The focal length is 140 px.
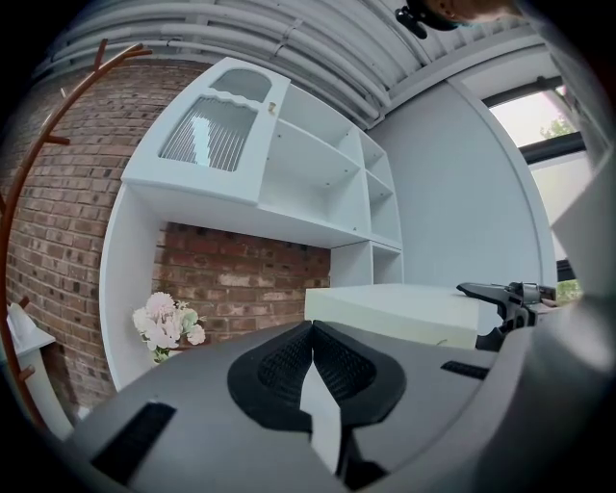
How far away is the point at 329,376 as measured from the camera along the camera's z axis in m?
0.08

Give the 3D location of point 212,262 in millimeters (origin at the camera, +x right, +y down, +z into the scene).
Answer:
(-370, 59, 493)

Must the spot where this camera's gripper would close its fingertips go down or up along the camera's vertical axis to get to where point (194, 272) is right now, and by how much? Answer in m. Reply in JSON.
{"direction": "down", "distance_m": 0.040}

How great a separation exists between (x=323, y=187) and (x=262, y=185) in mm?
324

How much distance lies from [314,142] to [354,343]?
58.4cm

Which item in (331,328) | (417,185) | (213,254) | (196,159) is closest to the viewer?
(331,328)

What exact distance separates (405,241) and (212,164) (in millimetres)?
1146

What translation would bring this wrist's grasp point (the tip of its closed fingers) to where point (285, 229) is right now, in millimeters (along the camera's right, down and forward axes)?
(-84, -108, 345)

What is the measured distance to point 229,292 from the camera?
513 millimetres

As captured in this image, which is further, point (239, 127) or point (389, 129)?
point (389, 129)

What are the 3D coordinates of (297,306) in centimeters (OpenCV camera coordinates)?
(-5.5, 28.7, 66.6)

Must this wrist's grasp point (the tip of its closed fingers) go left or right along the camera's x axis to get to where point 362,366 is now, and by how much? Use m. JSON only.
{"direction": "right", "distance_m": 0.018}

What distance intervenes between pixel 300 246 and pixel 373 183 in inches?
19.41

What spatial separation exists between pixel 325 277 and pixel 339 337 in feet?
2.34

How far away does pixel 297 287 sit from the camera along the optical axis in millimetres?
681

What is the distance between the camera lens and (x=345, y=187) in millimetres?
650

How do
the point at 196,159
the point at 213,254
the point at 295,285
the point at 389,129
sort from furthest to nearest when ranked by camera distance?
the point at 389,129
the point at 295,285
the point at 213,254
the point at 196,159

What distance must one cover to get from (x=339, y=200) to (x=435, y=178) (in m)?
0.80

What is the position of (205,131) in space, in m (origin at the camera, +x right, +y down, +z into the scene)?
(-0.247, -0.275, 0.247)

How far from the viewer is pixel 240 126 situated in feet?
0.96

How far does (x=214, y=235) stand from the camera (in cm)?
50.9

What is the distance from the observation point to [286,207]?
62.2cm

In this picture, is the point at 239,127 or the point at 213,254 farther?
the point at 213,254

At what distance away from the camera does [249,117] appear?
30.9 cm

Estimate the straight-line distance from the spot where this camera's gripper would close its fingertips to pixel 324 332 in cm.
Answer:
2.0

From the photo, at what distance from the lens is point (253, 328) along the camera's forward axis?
539 mm

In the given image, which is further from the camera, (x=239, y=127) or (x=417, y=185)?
(x=417, y=185)
